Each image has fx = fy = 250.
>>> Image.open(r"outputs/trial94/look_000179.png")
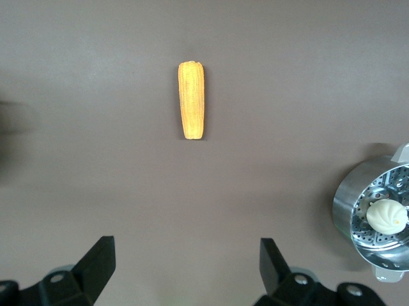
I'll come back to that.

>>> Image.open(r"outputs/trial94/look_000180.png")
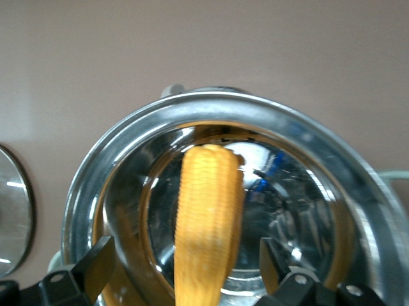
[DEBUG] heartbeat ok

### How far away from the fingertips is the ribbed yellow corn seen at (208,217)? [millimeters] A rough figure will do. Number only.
31

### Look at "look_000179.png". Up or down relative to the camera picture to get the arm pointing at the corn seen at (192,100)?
up

